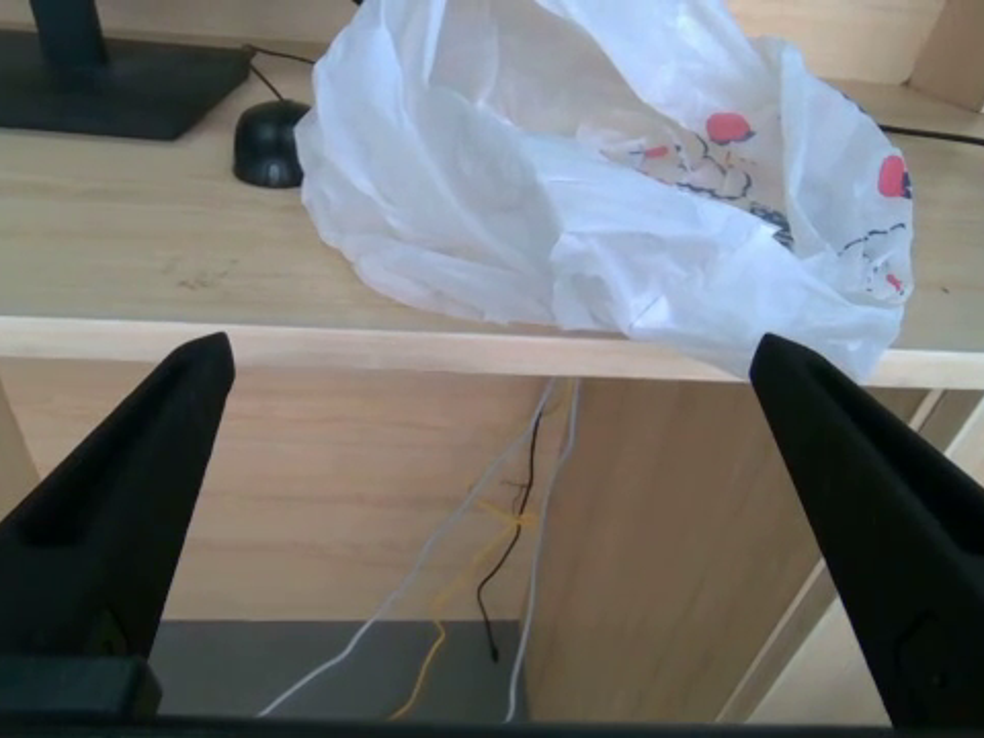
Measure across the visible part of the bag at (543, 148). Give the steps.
True size ≈ 28.4 cm
Endpoints: (313, 102), (910, 223)
Size in pixels = √((910 - 313)² + (223 - 102)²) = 609 px
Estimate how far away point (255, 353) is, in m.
0.263
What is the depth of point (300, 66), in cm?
56.2
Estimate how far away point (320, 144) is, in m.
0.309
